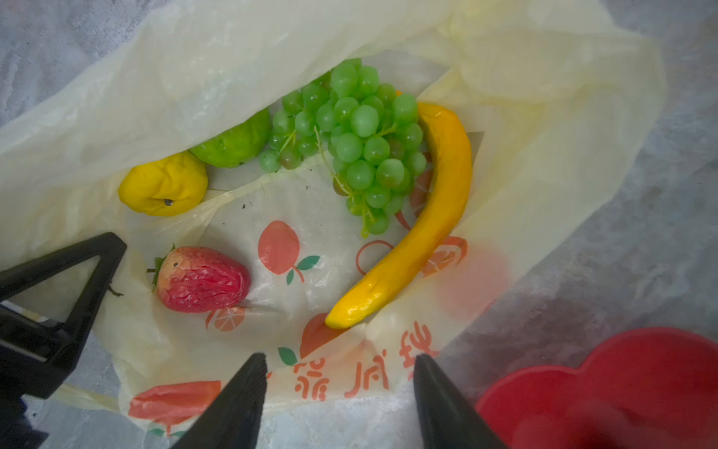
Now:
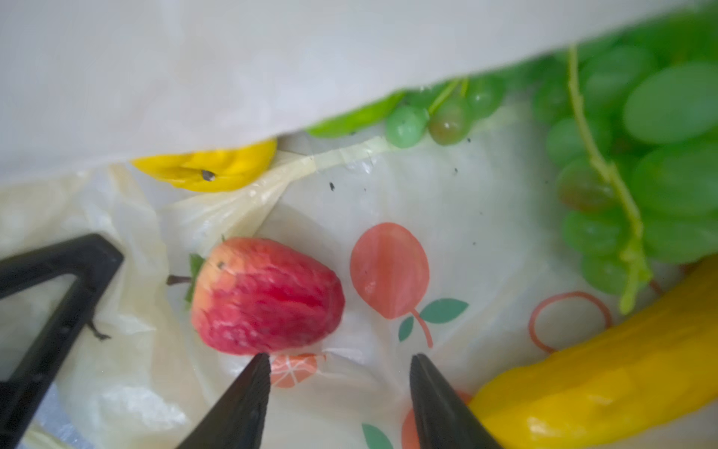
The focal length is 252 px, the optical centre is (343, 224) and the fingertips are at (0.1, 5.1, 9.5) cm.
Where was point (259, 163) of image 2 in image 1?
[198, 192]
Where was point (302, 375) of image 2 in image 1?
[238, 319]
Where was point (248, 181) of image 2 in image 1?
[192, 208]
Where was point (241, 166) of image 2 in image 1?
[187, 192]
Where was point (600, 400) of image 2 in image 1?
[369, 286]
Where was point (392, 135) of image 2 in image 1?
[263, 166]
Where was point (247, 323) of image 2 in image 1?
[192, 295]
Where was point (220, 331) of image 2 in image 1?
[176, 300]
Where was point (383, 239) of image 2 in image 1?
[274, 230]
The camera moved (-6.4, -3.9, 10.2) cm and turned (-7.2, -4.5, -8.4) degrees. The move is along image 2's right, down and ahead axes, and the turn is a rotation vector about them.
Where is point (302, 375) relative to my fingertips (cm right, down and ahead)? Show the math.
In image 1: (238, 319)
Lens distortion: small
Corrected for the turn = (238, 319) rotated by (7.2, 4.5, 8.4) degrees = (254, 268)
Disparity in y = 268 - 375 = -107 px
Pixels from centre = 268 - 224 = 44 px
Depth = (focal length × move down - pixels from centre × move ahead) / disparity = (252 × (-3.9) - 44 × 10.2) / (-107) = (-982.8 - 448.8) / (-107) = -1431.6 / (-107) = 13.4 cm
Right of the camera ≈ -2.2 cm
Down from the camera ≈ 7.5 cm
Offset = (right, down, depth) - fingertips = (-2.2, 7.5, 13.4) - (0.1, 5.1, 9.5) = (-2.3, 2.4, 3.9) cm
Is that point where the fingertips would close? no
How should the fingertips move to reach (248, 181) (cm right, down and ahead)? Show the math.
In image 1: (192, 208)
Lens distortion: small
Corrected for the turn = (192, 208) rotated by (7.2, 4.5, 8.4) degrees = (221, 157)
Disparity in x = 221 - 248 = -27 px
Pixels from centre = 221 - 343 = -122 px
Depth = (focal length × move right - pixels from centre × move ahead) / disparity = (252 × (-6.4) - (-122) × 10.2) / (-27) = (-1612.8 - (-1244.4)) / (-27) = -368.4 / (-27) = 13.6 cm
Right of the camera ≈ -5.1 cm
Down from the camera ≈ -2.2 cm
Offset = (right, down, depth) - fingertips = (-5.1, -2.2, 13.6) - (0.1, 5.1, 9.5) = (-5.2, -7.3, 4.1) cm
Is that point where the fingertips would close? no
